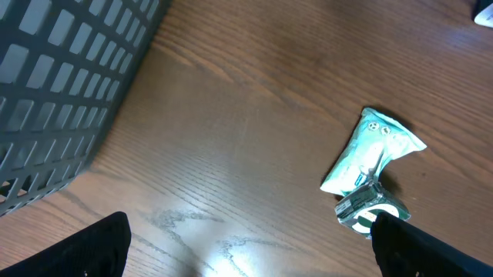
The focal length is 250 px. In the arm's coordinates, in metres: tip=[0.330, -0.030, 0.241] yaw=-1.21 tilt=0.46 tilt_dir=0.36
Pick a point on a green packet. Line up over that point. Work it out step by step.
Green packet: pixel (370, 200)
Spot straight below the gripper: (247, 164)
Gap right in the image: about 0.144 m
Gap up in the image: about -0.035 m
Image right, in the arm's axes = (cos(yaw), sin(yaw)) = (cos(-1.21), sin(-1.21)) = (0.353, -0.936)
Image up, in the arm's axes = (-sin(yaw), cos(yaw)) = (0.936, 0.353)
Move = gap right * image right + gap up * image up = 0.144 * (0.353, -0.936) + (-0.035) * (0.936, 0.353) = (0.018, -0.147) m
New position = tip + move = (0.330, -0.030) + (0.018, -0.147) = (0.348, -0.177) m
Length of the move = sqrt(0.018^2 + (-0.147)^2) = 0.148 m
Already lined up (within 0.02 m)? 0.148 >= 0.02, so no
